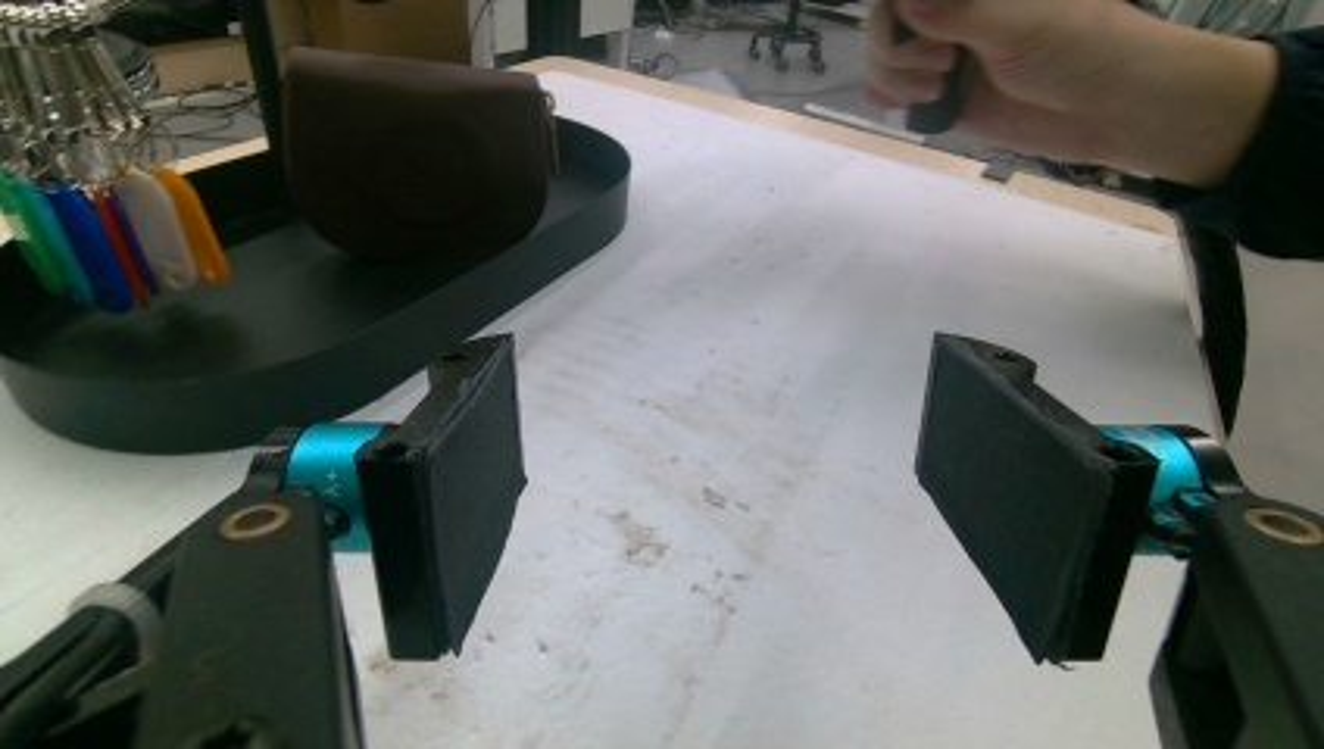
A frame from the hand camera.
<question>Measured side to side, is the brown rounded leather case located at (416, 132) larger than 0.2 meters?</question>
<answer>no</answer>
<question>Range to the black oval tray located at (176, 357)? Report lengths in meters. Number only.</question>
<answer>0.252</answer>
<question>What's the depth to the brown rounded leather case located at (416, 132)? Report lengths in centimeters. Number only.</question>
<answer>28.0</answer>
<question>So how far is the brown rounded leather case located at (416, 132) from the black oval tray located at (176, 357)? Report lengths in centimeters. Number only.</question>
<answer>12.7</answer>
